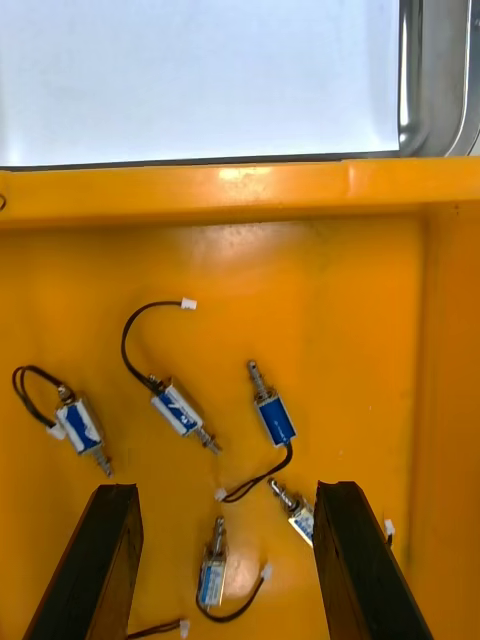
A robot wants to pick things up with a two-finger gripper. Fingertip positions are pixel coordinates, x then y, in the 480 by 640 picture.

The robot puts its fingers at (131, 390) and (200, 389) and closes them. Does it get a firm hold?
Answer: No

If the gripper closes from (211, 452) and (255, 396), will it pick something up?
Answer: No

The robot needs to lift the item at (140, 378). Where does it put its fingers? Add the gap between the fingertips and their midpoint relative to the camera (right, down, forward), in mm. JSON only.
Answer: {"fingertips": [[160, 432], [210, 390]], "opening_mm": 37, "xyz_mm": [-25, 57, 223]}

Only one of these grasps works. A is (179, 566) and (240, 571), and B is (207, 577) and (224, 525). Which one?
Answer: A

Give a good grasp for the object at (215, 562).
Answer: [[185, 547], [245, 555]]

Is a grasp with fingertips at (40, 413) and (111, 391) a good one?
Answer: Yes

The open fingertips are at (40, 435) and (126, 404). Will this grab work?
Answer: Yes

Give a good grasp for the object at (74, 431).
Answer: [[58, 445], [122, 422]]

